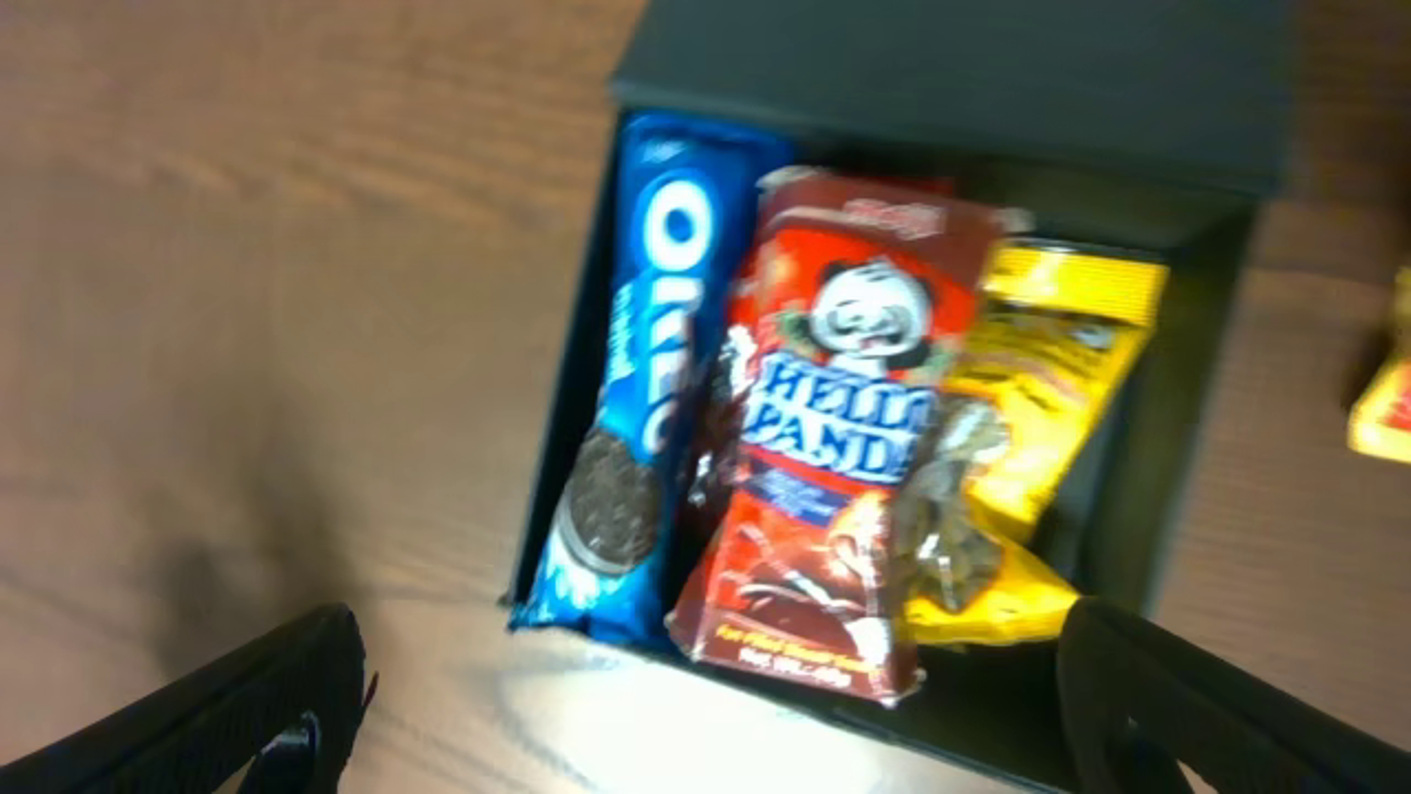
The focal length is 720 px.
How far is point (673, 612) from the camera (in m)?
0.231
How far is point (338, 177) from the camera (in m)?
0.357
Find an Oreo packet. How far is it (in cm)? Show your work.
Position in the image: (693, 162)
Opposite edges: (593, 637), (711, 123)
Span in the image = √((711 − 593)² + (637 − 123)²) = 527 px
Actual span ≈ 17.3 cm
Depth = focal length × actual span / span in the image = 720 × 17.3 / 527 = 23.6 cm
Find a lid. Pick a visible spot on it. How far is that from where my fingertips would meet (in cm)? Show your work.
Where the fingertips would meet: at (697, 657), depth ≈ 9.5 cm
Lid: at (1125, 87), depth ≈ 20.4 cm
Forward = object depth − fingertip depth = 20.4 − 9.5 = 10.9 cm
Right of the fingertips ≈ 12.3 cm
Down from the fingertips ≈ -12.3 cm
Total distance = √(forward² + right² + down²) = √(10.9² + 12.3² + (-12.3)²) = 20.5 cm
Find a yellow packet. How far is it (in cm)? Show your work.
Position in the image: (1054, 340)
Opposite edges: (978, 517), (1091, 254)
Span in the image = √((1091 − 978)² + (517 − 254)²) = 286 px
Actual span ≈ 10.3 cm
Depth = focal length × actual span / span in the image = 720 × 10.3 / 286 = 25.9 cm
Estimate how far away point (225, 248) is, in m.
0.376
